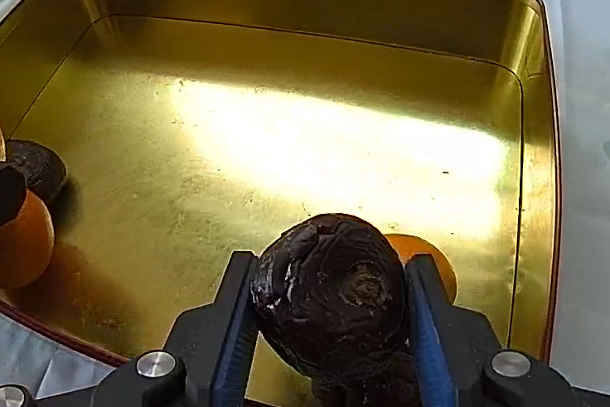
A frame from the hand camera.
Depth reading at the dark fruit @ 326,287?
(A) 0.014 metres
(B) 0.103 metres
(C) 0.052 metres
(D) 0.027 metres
(B)
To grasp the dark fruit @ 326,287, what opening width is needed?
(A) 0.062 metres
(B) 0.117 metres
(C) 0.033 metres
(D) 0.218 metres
(C)
